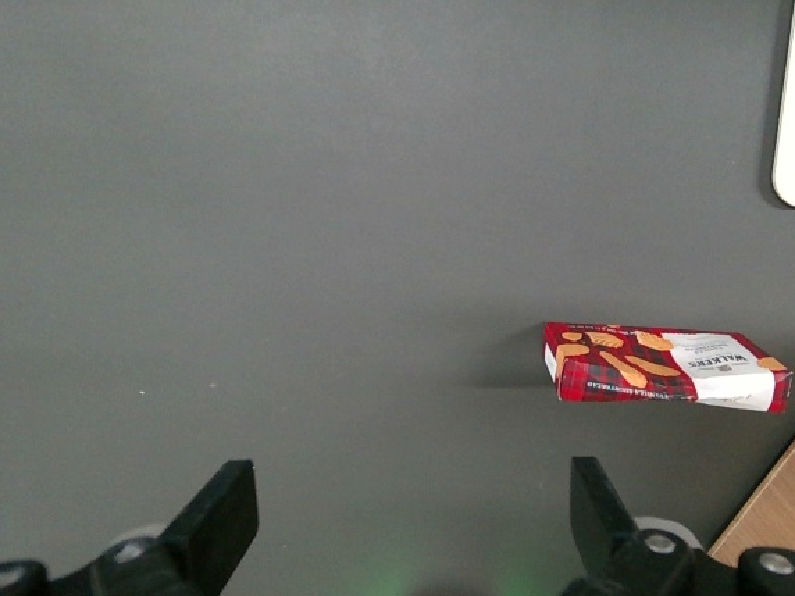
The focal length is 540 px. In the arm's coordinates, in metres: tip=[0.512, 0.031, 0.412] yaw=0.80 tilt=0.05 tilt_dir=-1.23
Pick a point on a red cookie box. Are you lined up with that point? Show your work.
Red cookie box: at (666, 368)
Going straight down, the gripper lands at: (443, 257)
Error right in the image: about 0.211 m
Error up in the image: about -0.096 m
Image right, in the arm's axes = (cos(yaw), sin(yaw)) = (cos(0.80), sin(0.80)) = (0.697, 0.717)
Image up, in the arm's axes = (-sin(yaw), cos(yaw)) = (-0.717, 0.697)
Move = error right * image right + error up * image up = 0.211 * (0.697, 0.717) + (-0.096) * (-0.717, 0.697) = (0.216, 0.084) m
Goal = tip + move = (0.512, 0.031) + (0.216, 0.084) = (0.728, 0.115) m
Distance to move = sqrt(0.216^2 + 0.084^2) = 0.232 m
Lined up (within 0.02 m)? 0.232 >= 0.02, so no
